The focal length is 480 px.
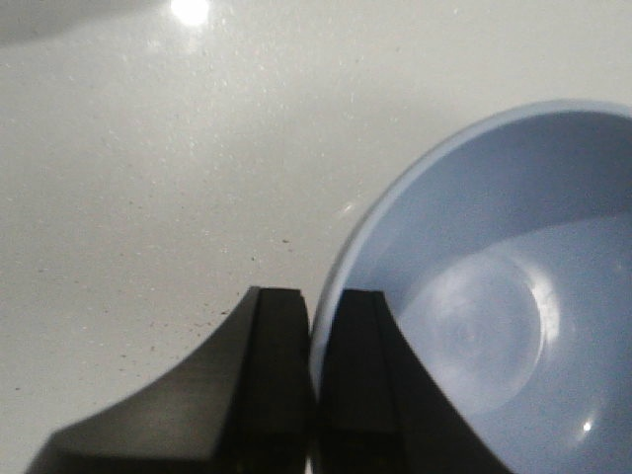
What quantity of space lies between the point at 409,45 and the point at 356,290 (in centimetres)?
12.2

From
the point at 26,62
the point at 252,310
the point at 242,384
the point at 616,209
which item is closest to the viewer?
the point at 242,384

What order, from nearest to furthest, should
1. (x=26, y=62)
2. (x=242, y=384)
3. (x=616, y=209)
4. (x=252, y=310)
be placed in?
(x=242, y=384), (x=252, y=310), (x=616, y=209), (x=26, y=62)

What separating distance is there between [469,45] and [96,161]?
0.513ft

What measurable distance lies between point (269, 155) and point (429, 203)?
0.073 m

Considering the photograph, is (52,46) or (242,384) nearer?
(242,384)

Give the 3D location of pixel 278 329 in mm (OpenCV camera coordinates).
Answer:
(-8, 23, 97)

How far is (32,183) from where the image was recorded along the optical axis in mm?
190

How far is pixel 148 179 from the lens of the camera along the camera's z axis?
0.630 feet

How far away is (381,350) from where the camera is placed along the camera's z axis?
0.300 feet

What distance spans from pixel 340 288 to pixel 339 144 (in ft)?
0.301

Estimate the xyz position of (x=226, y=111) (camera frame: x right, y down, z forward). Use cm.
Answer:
(-3.6, -4.2, 19.4)

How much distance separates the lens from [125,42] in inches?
7.60

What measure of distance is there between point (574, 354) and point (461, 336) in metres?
0.039

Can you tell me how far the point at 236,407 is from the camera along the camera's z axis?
0.072m

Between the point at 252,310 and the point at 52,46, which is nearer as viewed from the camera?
the point at 252,310

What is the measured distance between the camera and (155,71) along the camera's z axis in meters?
0.193

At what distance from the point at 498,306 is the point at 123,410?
13.8cm

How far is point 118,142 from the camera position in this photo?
192 millimetres

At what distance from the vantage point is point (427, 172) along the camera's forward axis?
0.141m

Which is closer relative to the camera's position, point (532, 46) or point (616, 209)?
point (616, 209)

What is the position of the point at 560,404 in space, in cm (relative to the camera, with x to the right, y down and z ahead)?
(8.4, 6.5, 16.7)

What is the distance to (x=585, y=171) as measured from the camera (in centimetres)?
14.8
